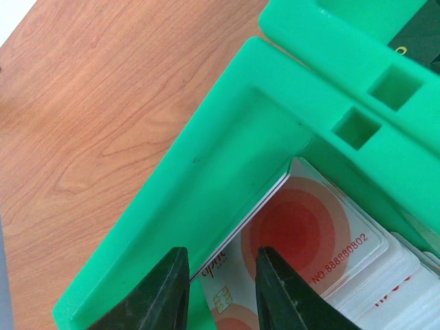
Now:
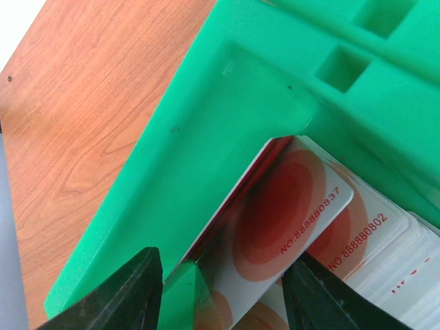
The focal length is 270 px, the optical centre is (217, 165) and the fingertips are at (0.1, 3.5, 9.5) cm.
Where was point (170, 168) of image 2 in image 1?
[184, 191]
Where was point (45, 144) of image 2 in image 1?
[37, 140]
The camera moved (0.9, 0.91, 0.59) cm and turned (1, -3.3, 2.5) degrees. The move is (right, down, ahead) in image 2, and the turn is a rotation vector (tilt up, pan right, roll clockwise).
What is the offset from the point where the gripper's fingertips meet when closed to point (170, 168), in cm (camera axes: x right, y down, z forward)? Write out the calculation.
Same point in image 1: (184, 191)
Lens distortion: small
Corrected for the turn = (184, 191) rotated by (-1, 3.3, -2.5) degrees = (201, 197)
Shift in x = 201 - 170 = 31 px
Pixels from centre = 201 - 217 = -16 px
Depth = (focal length * move right - pixels from centre * move ahead) / shift = (270 * 0.9 - (-16) * 0.59) / 31 = (243 - (-9.44)) / 31 = 252.44 / 31 = 8.1 cm
Right of the camera = (x - centre x) * depth / focal length = (170 - 217) * 8.1 / 270 = -1.4 cm
Down from the camera = (y - centre y) * depth / focal length = (168 - 165) * 8.1 / 270 = 0.1 cm
From the fingertips = (right, down, depth) - fingertips = (-1.4, 0.1, 8.1) - (0.1, 3.5, 9.5) = (-1.5, -3.4, -1.4) cm
Between the fingers? no
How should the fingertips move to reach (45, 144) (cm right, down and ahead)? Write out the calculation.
Same point in image 1: (37, 140)
Lens distortion: small
Corrected for the turn = (37, 140) rotated by (-1, 3.3, -2.5) degrees = (58, 153)
Shift in x = 58 - 45 = 13 px
Pixels from centre = 58 - 217 = -159 px
Depth = (focal length * move right - pixels from centre * move ahead) / shift = (270 * 0.9 - (-159) * 0.59) / 13 = (243 - (-93.81)) / 13 = 336.81 / 13 = 25.9 cm
Right of the camera ~ -16.7 cm
Down from the camera ~ -2.1 cm
From the fingertips = (right, down, depth) - fingertips = (-16.7, -2.1, 25.9) - (0.1, 3.5, 9.5) = (-16.8, -5.6, 16.4) cm
Between the fingers? no
